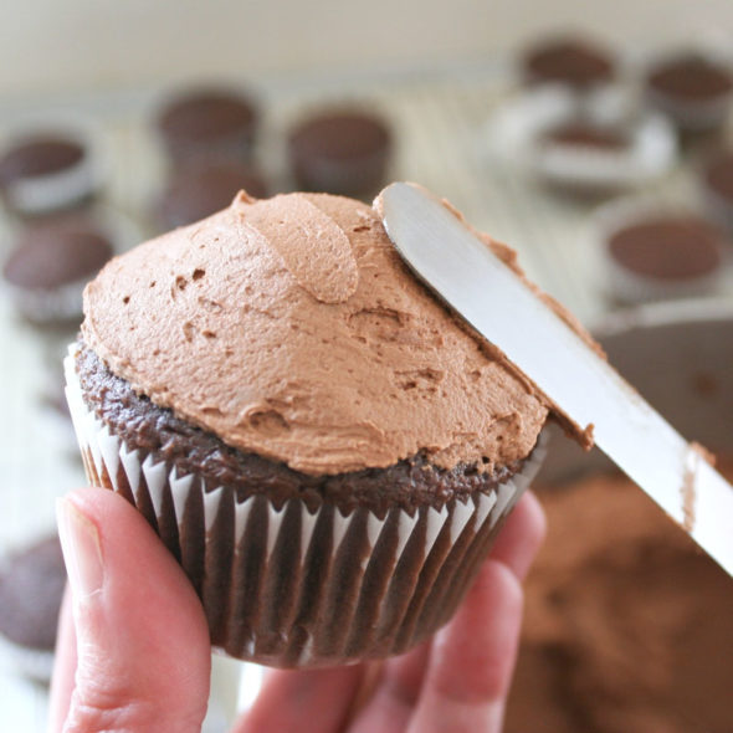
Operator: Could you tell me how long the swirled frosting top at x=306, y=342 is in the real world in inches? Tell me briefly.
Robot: Maybe 2.6 in.
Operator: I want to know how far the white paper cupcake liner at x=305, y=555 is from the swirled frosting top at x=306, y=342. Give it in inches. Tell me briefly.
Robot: Straight line: 1.2 in.
